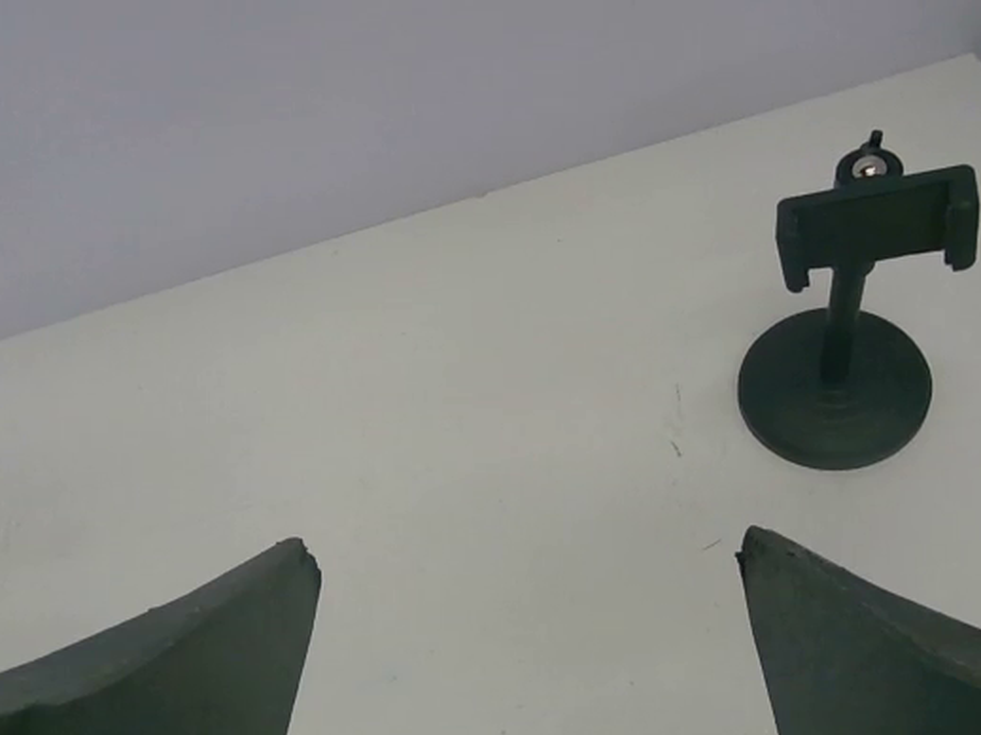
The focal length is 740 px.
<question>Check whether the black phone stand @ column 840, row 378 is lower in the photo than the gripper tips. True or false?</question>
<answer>False.</answer>
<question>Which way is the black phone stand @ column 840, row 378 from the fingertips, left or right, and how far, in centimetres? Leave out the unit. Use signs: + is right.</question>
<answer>18.3</answer>
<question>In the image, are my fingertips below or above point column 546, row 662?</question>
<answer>Above.</answer>
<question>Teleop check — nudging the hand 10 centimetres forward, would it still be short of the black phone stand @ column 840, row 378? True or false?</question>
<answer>True.</answer>
